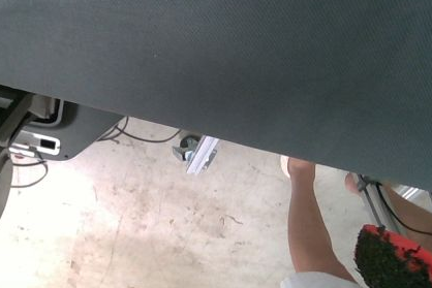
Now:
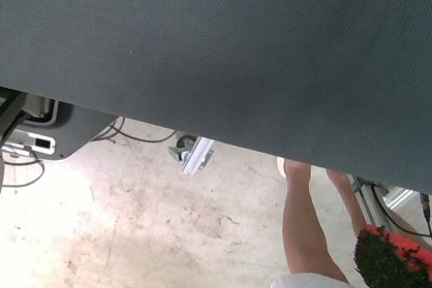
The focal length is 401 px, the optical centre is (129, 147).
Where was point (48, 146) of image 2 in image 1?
[52, 146]
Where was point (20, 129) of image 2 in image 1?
[25, 130]
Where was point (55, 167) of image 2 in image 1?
[58, 168]
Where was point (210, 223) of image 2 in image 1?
[213, 223]
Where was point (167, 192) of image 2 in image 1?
[171, 192]
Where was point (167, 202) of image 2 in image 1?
[171, 202]
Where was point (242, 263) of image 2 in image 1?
[245, 263]
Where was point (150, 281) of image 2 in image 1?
[153, 281]
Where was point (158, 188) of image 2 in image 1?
[161, 188]
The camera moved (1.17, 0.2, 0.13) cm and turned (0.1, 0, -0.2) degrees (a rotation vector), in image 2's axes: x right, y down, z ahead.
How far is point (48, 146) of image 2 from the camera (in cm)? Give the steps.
Same point in image 1: (52, 146)
Lens distortion: small
Without the rotation = (52, 146) rotated by (-0.1, 0, 0.2) degrees = (52, 146)
Disparity in x = 52 - 48 = 4 px, too small to triangulate
Depth by eye ≈ 100.8 cm
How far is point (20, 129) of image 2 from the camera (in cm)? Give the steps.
Same point in image 1: (25, 130)
Lens distortion: small
Without the rotation = (25, 130) rotated by (-0.1, 0, 0.2) degrees = (25, 130)
Disparity in x = 25 - 20 = 5 px, too small to triangulate
Depth by eye ≈ 96.3 cm
